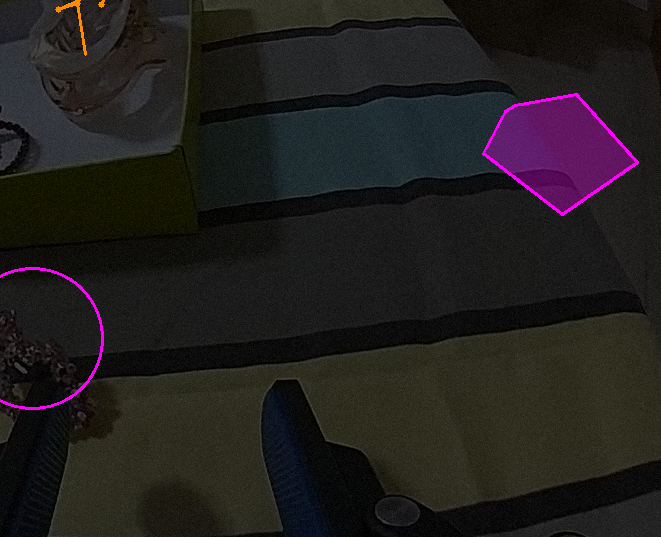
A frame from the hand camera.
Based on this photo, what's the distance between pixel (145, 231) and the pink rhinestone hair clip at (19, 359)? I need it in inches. Around 2 in.
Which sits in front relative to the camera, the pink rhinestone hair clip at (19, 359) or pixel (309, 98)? The pink rhinestone hair clip at (19, 359).
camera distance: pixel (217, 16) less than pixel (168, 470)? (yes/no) No.
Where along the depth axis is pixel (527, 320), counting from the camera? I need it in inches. Around 6 in.
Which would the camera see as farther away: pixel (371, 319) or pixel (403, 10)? Pixel (403, 10).
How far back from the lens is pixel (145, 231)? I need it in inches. Around 7 in.
